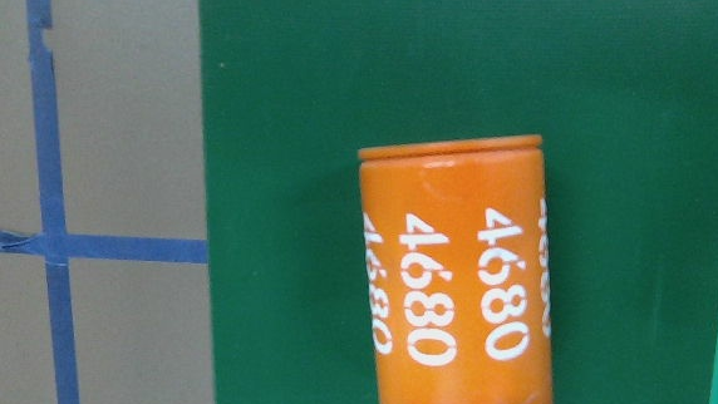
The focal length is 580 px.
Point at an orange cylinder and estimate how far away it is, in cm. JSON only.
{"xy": [453, 208], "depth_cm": 13.1}
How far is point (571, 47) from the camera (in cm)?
15.7
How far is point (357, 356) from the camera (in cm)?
17.6
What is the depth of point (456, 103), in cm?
16.1
